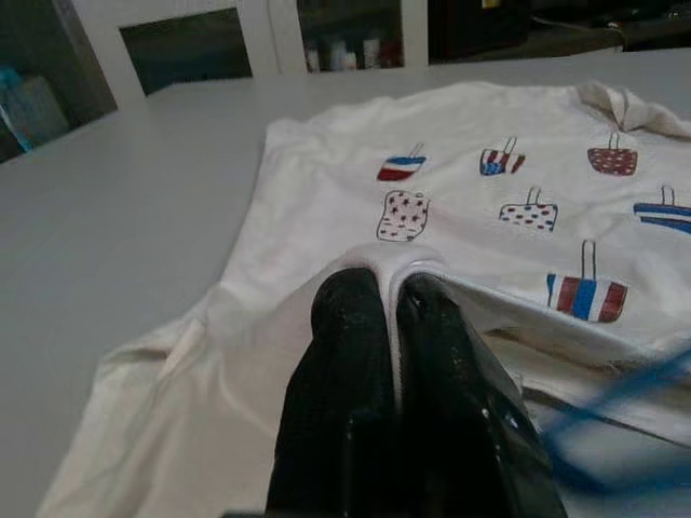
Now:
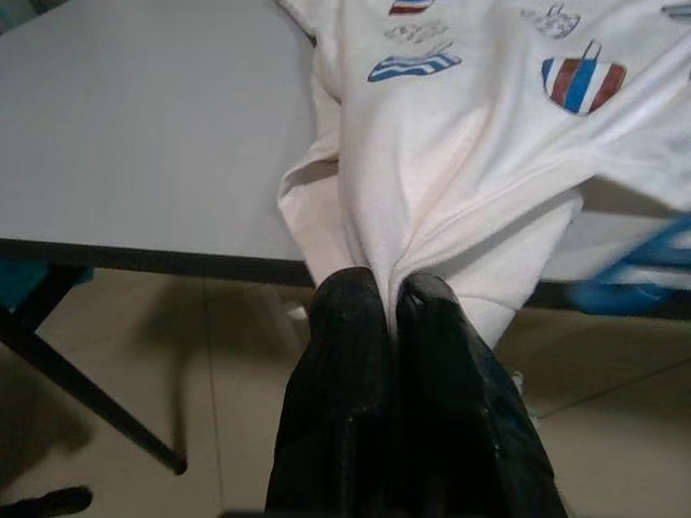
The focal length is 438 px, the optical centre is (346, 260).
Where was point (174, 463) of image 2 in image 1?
out of view
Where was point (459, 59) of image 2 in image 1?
hidden
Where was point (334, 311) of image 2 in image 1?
on the gripper
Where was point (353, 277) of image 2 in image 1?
on the gripper
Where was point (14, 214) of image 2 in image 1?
out of view
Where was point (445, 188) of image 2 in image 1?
out of view
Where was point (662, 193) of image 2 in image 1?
out of view
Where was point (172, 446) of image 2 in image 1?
out of view
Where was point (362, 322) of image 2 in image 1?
on the gripper
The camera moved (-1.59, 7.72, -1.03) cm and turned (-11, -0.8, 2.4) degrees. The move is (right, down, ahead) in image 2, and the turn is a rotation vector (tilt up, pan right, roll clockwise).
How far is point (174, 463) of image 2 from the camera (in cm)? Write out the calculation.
Match in image 1: out of view, so can't triangulate
Estimated depth ≈ 86.8 cm
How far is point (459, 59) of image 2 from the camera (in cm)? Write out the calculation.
Match in image 1: hidden, so can't triangulate
Estimated depth ≈ 19.6 cm
